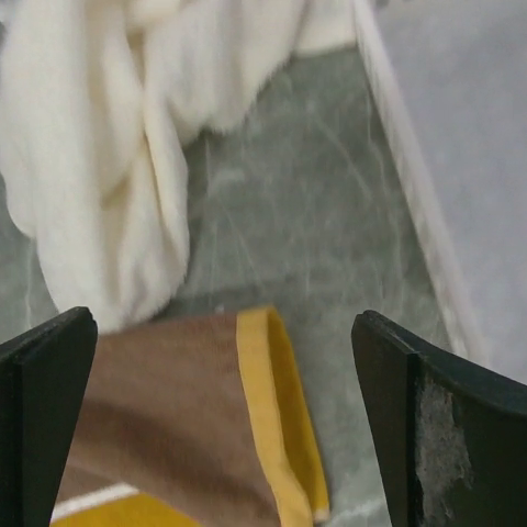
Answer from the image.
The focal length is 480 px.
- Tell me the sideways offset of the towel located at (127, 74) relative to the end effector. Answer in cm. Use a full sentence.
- The arm's lateral step to align the jaws with the towel located at (127, 74) is 5 cm left.
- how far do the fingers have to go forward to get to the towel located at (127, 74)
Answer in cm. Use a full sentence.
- Along where the gripper points, the separation between its tips and the towel located at (127, 74) is 14 cm.
